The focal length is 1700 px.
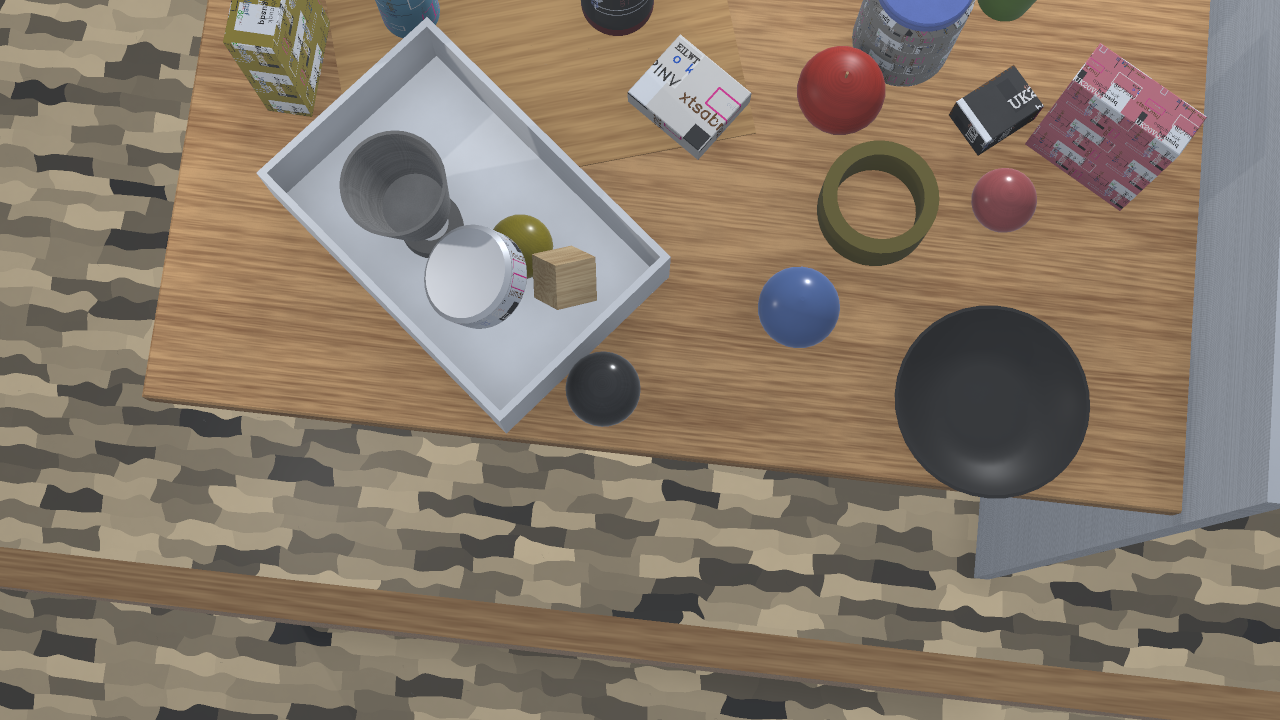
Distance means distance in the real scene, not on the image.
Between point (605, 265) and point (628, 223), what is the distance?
7.7 cm

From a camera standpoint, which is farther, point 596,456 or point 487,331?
point 596,456

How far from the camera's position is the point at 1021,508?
2.12 meters

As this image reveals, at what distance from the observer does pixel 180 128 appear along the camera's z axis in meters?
2.49

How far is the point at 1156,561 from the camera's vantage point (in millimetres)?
2385

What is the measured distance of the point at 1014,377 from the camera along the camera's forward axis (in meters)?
1.50

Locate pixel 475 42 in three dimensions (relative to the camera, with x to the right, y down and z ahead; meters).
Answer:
(-0.150, -0.289, 1.552)

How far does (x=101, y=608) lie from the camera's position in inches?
93.27

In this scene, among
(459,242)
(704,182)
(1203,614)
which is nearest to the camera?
(459,242)

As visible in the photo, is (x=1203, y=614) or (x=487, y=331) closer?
(x=487, y=331)

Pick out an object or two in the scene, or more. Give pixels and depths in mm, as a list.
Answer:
- ball (1004,200): 1472 mm
- bowl (992,401): 1493 mm

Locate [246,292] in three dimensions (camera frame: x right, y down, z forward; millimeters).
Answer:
(-349, -60, 1512)

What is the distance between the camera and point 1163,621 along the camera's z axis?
237.1cm

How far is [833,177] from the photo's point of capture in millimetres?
1483

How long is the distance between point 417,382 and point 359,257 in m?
0.12

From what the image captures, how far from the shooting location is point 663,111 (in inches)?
59.55

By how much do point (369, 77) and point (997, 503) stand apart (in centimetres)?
116.0

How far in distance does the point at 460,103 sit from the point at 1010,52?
0.50 metres
